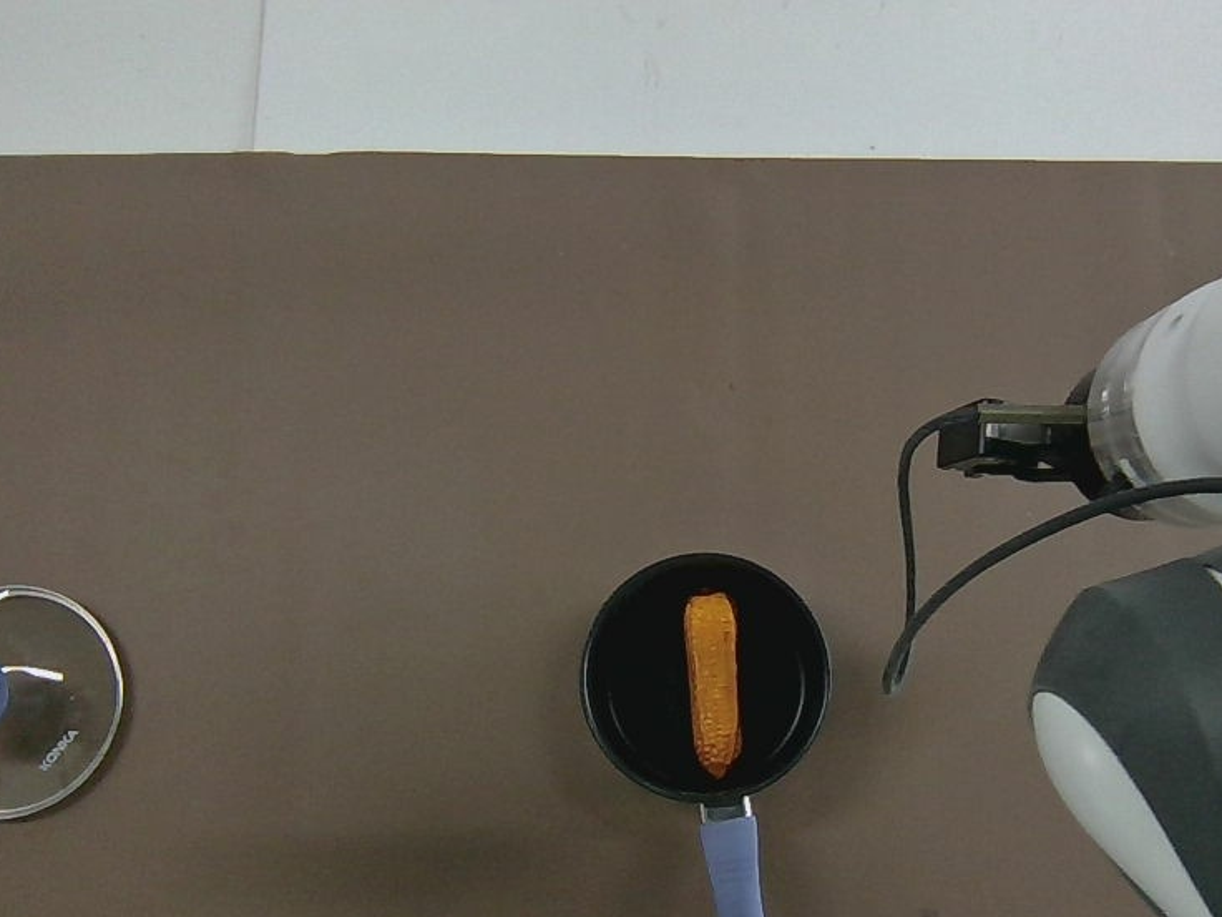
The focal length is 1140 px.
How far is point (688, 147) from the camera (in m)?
0.932
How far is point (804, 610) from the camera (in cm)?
83.5
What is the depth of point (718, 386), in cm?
90.3
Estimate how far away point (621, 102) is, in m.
0.937
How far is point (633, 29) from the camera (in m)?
0.953
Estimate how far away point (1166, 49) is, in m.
0.959
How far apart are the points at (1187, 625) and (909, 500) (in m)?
0.572
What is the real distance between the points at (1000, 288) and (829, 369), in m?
0.157
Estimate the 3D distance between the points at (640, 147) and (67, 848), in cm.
70.1
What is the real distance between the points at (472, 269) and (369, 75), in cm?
18.9
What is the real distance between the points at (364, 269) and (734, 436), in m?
0.329
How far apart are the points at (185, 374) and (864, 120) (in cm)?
58.4
